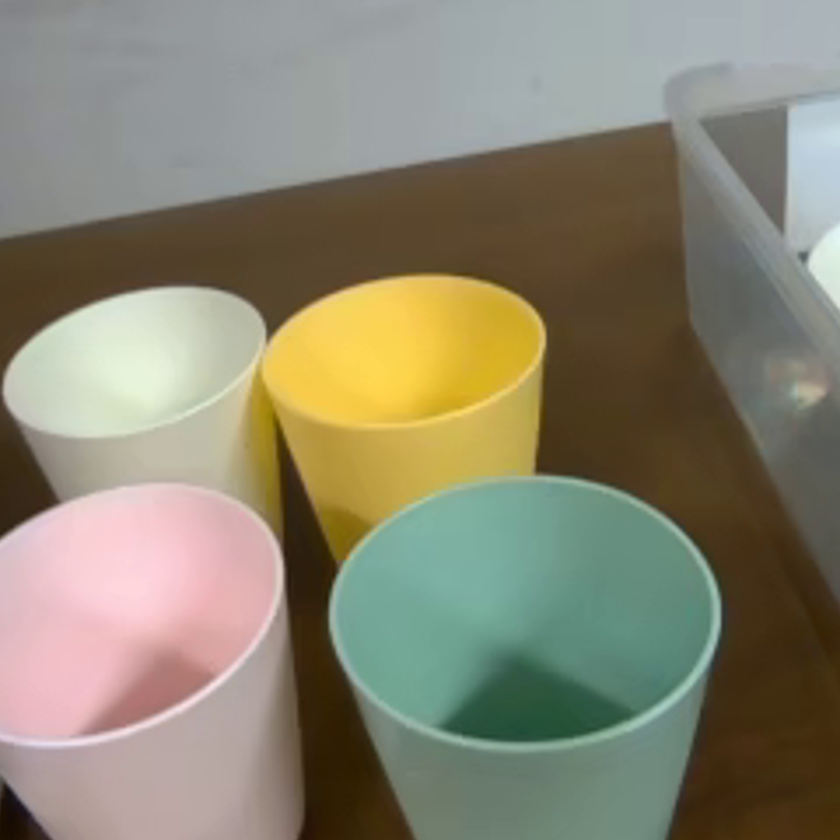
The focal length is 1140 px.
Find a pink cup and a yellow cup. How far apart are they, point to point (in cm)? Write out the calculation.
Pink cup: at (113, 680), depth ≈ 28.8 cm
Yellow cup: at (411, 355), depth ≈ 34.6 cm
Gap across the image ≈ 11.4 cm
Depth gap = 34.6 − 28.8 = 5.8 cm
Total distance = √(gap across the image² + depth gap²) = √(11.4² + 5.8²) = 12.8 cm
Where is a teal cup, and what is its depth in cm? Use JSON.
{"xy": [526, 593], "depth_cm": 26.9}
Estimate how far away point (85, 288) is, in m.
0.545
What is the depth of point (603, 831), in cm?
22.3
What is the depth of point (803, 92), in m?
0.405
